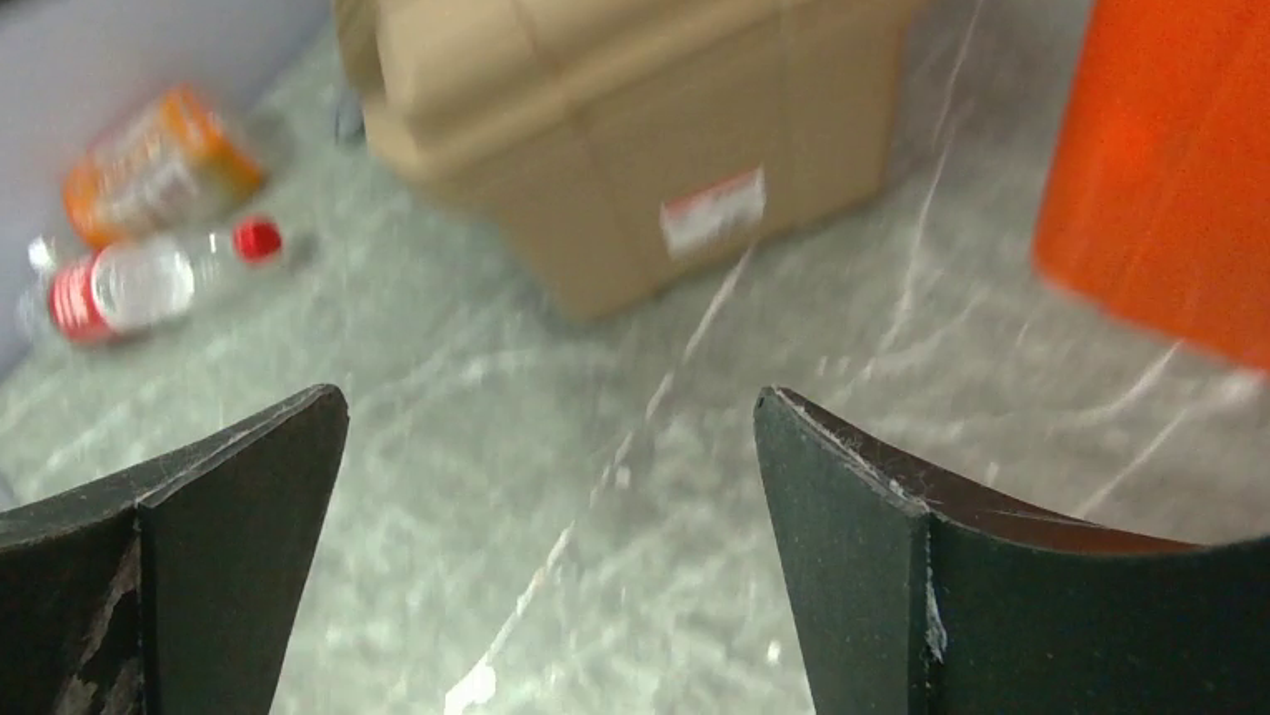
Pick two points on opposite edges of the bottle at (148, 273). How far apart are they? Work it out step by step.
Real size ≈ 6.7 cm
Endpoints: (137, 242), (167, 323)
Size in the image = √((167 - 137)² + (323 - 242)²) = 86 px
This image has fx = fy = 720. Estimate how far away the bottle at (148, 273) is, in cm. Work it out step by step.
Distance from the camera = focal length · real size / size in the image = 720 · 6.7 / 86 = 56.1 cm
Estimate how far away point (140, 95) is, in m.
0.628
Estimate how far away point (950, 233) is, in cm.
39.6
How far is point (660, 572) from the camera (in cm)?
36.1
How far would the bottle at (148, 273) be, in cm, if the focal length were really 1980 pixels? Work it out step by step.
Distance from the camera = focal length · real size / size in the image = 1980 · 6.7 / 86 = 154.3 cm
